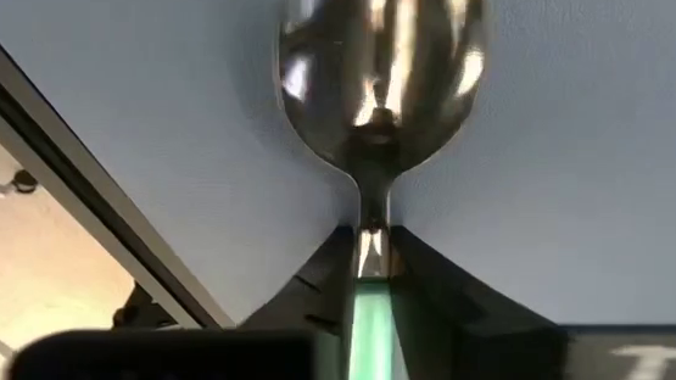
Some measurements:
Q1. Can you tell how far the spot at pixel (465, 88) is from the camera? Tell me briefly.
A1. About 3.0 inches.

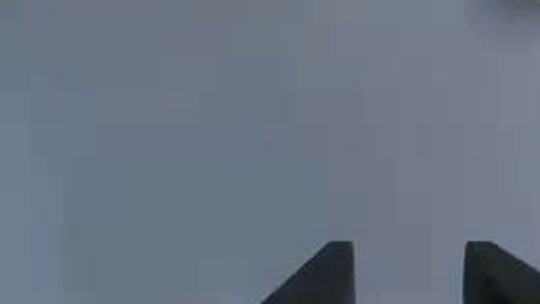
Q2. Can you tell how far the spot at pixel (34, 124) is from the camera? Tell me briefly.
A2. About 8.1 inches.

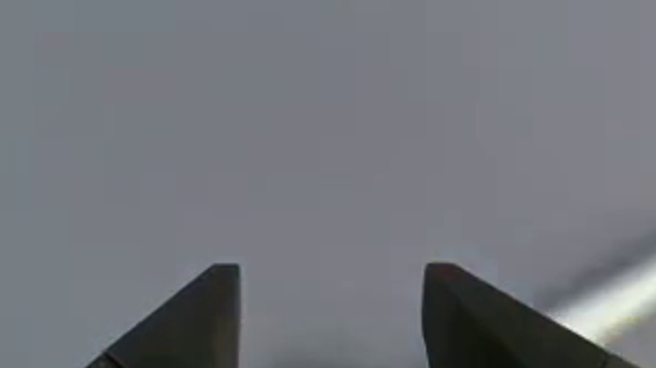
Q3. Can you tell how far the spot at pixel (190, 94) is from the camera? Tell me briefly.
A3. About 8.4 inches.

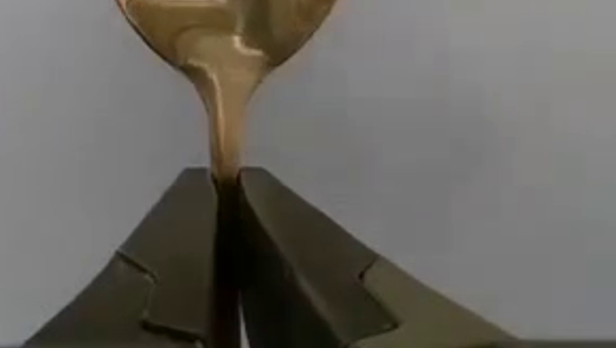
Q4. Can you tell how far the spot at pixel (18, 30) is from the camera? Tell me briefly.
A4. About 5.7 inches.

